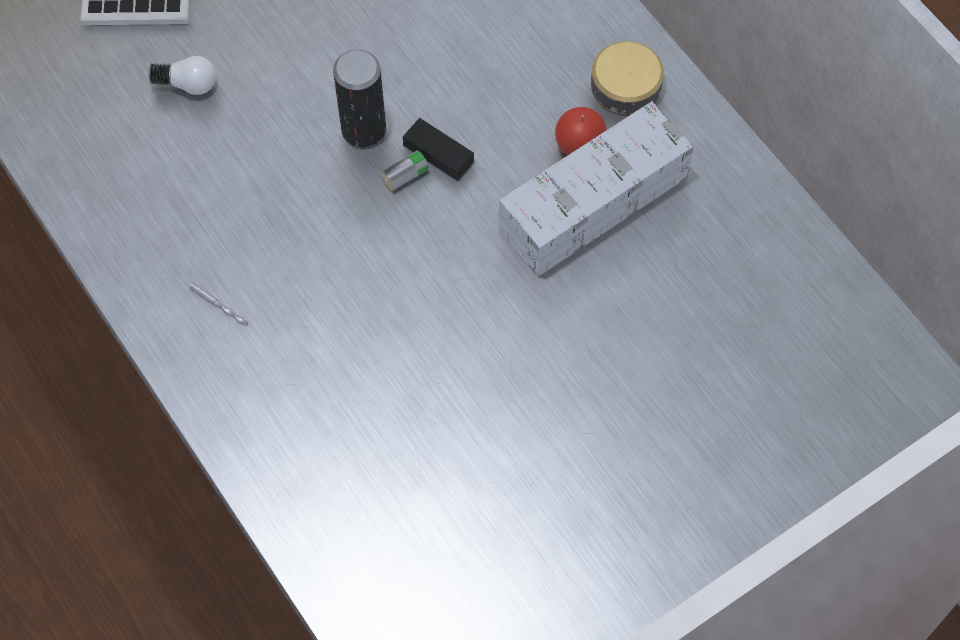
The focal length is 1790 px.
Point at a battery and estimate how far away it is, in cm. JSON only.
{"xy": [404, 170], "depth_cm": 206.0}
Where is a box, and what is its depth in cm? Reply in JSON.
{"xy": [594, 188], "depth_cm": 199.5}
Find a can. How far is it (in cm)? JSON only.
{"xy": [626, 77], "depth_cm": 210.1}
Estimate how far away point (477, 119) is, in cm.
211.8
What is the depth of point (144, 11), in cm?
216.6
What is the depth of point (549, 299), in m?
2.017
